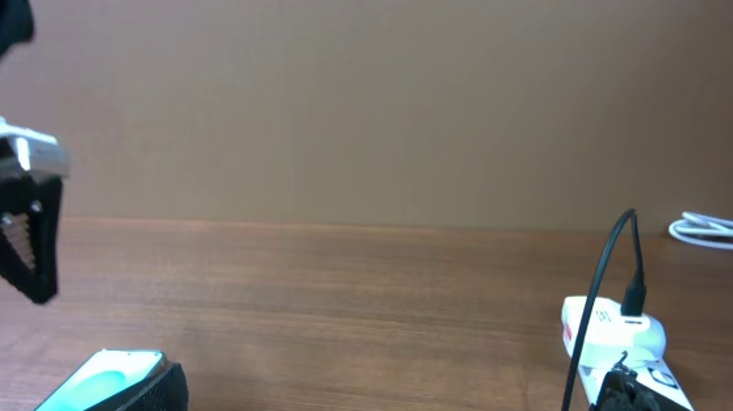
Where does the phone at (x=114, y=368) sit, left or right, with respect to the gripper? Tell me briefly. My answer: left.
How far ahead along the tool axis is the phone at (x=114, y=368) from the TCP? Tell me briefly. Around 21.1 cm to go.
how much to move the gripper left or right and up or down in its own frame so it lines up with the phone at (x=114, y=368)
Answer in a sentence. The gripper should go 24.2 cm to the left and 18.6 cm down.
